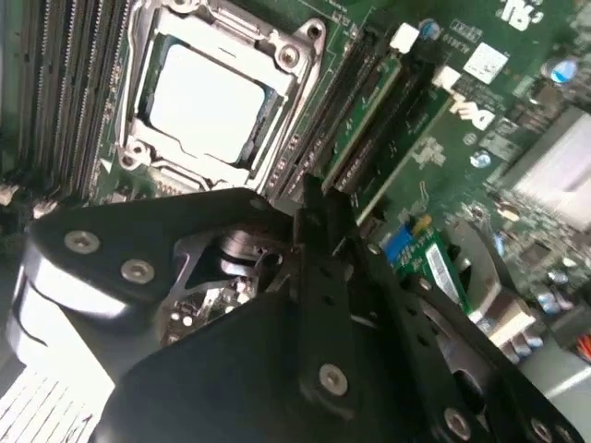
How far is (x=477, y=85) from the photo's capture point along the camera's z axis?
15.1 centimetres

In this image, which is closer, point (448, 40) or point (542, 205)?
point (448, 40)

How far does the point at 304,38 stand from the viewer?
14.6cm

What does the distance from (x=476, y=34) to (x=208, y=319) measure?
211mm

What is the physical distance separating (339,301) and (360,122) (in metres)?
0.09

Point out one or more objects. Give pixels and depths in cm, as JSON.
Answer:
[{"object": "ram", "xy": [362, 115], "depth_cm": 15.3}]

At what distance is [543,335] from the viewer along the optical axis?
0.728 feet

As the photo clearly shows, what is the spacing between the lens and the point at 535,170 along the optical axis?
6.18 inches

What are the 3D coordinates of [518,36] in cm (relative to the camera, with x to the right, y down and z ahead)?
(8.7, -7.1, 14.0)

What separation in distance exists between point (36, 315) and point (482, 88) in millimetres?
170

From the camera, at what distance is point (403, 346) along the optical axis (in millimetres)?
81

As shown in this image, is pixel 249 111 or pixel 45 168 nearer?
pixel 249 111

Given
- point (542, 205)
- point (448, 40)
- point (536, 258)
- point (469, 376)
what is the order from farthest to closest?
1. point (536, 258)
2. point (542, 205)
3. point (448, 40)
4. point (469, 376)

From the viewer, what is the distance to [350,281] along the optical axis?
11.3 cm

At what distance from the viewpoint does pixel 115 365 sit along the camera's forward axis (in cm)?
6.8

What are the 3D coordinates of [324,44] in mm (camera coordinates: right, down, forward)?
(12, -71, 148)

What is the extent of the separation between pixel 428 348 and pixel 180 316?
0.18 metres

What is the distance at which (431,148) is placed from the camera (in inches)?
6.59
